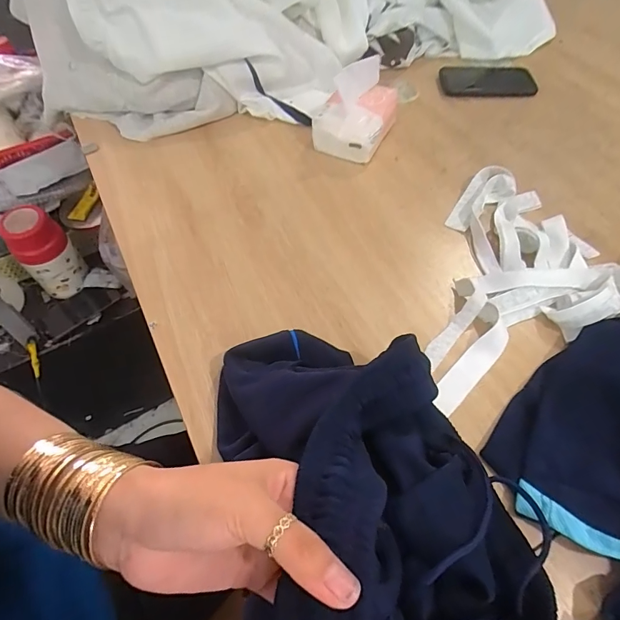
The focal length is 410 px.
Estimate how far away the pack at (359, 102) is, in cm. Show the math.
Edge pixels: (378, 54), (324, 153)
True size across the line of sight ≈ 15.8 cm
Size in the image = √((378 − 324)² + (153 − 54)²) = 113 px
Distance from the camera = focal length × true size / size in the image = 410 × 15.8 / 113 = 57.3 cm
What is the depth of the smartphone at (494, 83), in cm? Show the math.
Edge pixels: (438, 81), (535, 82)
True size across the line of sight ≈ 16.2 cm
Size in the image = √((535 − 438)² + (82 − 81)²) = 97 px
Distance from the camera = focal length × true size / size in the image = 410 × 16.2 / 97 = 68.5 cm
